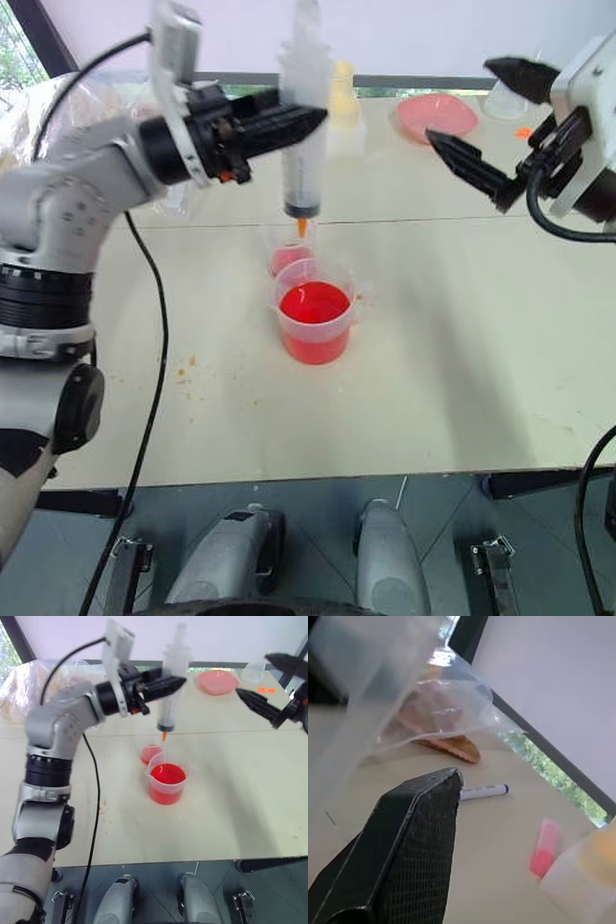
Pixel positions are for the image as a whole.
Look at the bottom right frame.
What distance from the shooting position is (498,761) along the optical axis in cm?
73.0

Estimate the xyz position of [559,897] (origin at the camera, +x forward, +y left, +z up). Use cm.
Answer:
(47.1, -10.4, -13.6)

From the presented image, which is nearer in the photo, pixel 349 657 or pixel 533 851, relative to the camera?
pixel 349 657

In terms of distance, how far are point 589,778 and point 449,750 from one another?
0.30 metres

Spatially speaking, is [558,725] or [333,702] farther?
[558,725]

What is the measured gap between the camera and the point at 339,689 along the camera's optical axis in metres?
0.18

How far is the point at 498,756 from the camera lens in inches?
29.35

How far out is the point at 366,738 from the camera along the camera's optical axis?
0.667 feet

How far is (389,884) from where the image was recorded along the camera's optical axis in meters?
0.07

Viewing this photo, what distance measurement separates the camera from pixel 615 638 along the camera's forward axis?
747 mm

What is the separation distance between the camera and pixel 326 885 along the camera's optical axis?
0.07m

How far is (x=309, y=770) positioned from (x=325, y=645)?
0.05 metres

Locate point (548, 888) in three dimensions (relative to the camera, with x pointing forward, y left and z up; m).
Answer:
(0.481, -0.094, -0.128)

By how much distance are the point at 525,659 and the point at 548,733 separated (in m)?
0.16

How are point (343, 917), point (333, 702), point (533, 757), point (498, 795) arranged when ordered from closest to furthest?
1. point (343, 917)
2. point (333, 702)
3. point (498, 795)
4. point (533, 757)

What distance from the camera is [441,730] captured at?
0.60m
